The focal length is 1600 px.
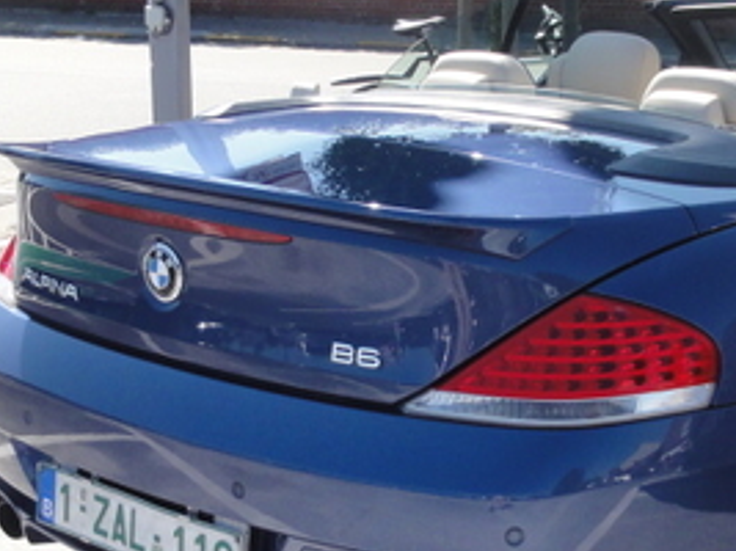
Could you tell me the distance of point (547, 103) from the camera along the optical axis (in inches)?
146

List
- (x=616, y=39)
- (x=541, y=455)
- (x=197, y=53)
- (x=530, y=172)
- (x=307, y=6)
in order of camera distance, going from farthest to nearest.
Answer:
(x=307, y=6), (x=197, y=53), (x=616, y=39), (x=530, y=172), (x=541, y=455)

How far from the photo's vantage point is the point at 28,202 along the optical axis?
342 cm

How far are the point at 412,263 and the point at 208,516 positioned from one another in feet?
1.98

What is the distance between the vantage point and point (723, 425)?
2635 millimetres

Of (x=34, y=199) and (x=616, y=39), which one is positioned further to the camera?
(x=616, y=39)

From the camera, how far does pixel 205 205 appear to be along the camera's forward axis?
2960 millimetres

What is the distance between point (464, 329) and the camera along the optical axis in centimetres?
263

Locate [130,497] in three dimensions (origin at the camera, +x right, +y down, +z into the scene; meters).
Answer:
(-0.44, 0.41, 3.00)

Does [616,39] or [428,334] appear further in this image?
[616,39]

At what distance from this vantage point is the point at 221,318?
2.90 m

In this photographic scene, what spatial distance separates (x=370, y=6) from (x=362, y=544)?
2204 centimetres

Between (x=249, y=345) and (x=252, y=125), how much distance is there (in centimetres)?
89

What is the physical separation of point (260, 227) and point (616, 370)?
0.70 meters

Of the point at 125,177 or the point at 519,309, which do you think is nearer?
the point at 519,309

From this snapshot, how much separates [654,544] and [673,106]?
5.15ft

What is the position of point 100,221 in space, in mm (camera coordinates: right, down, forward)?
(-517, -104, 3177)

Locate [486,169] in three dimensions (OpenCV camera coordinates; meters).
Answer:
(0.22, -0.20, 3.00)

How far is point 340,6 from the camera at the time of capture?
24.5 metres

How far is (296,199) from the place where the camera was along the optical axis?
282 centimetres

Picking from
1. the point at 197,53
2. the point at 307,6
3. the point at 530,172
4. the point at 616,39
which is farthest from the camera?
the point at 307,6

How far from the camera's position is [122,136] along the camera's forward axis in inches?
140

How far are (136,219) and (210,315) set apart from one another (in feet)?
0.97
